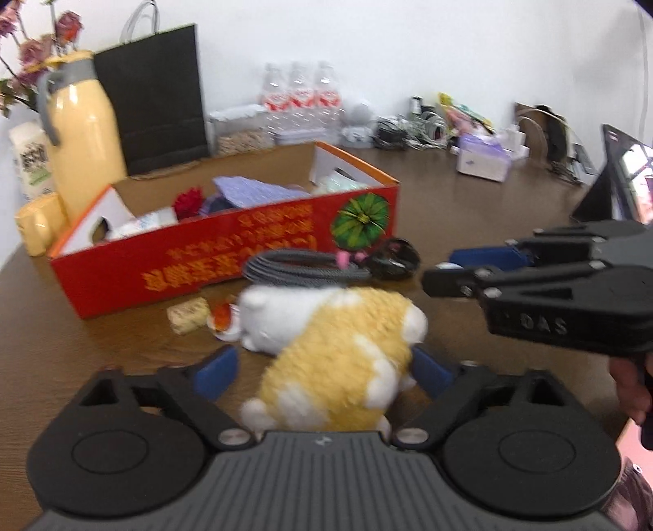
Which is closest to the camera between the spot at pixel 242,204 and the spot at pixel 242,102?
spot at pixel 242,204
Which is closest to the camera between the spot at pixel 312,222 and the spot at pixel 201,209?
spot at pixel 312,222
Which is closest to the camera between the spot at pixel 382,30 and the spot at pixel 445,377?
spot at pixel 445,377
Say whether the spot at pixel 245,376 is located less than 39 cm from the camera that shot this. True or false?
True.
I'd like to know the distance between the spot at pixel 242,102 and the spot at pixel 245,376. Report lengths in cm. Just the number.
65.7
